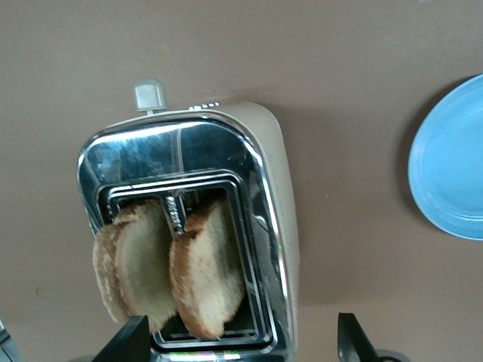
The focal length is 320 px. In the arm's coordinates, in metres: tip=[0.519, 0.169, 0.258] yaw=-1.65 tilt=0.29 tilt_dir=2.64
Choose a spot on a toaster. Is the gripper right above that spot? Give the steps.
Toaster: at (276, 247)
Spot straight below the gripper: (265, 242)
Gap right in the picture ≈ 0.007 m
Gap up in the picture ≈ -0.005 m
Picture right, in the arm's axes = (cos(yaw), sin(yaw)) = (cos(-1.65), sin(-1.65)) = (-0.079, -0.997)
Picture up, in the arm's axes = (-sin(yaw), cos(yaw)) = (0.997, -0.079)
Move = gap right × picture right + gap up × picture up = 0.007 × (-0.079, -0.997) + (-0.005) × (0.997, -0.079) = (-0.006, -0.007) m
Target = tip + move = (0.519, 0.169) + (-0.006, -0.007) = (0.513, 0.162) m
Distance to move = √((-0.006)² + (-0.007)²) = 0.009 m
Lined up (within 0.02 m)? 0.009 < 0.02, so yes
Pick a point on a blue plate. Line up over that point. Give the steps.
Blue plate: at (473, 156)
Spot straight below the gripper: (265, 242)
Gap right in the picture ≈ 0.225 m
Gap up in the picture ≈ 0.030 m
Picture right, in the arm's axes = (cos(yaw), sin(yaw)) = (cos(-1.65), sin(-1.65)) = (-0.079, -0.997)
Picture up, in the arm's axes = (-sin(yaw), cos(yaw)) = (0.997, -0.079)
Move = gap right × picture right + gap up × picture up = 0.225 × (-0.079, -0.997) + 0.030 × (0.997, -0.079) = (0.012, -0.227) m
Target = tip + move = (0.519, 0.169) + (0.012, -0.227) = (0.531, -0.058) m
Distance to move = √(0.012² + (-0.227)²) = 0.227 m
Lined up already (within 0.02 m)? 0.227 ≥ 0.02, so no
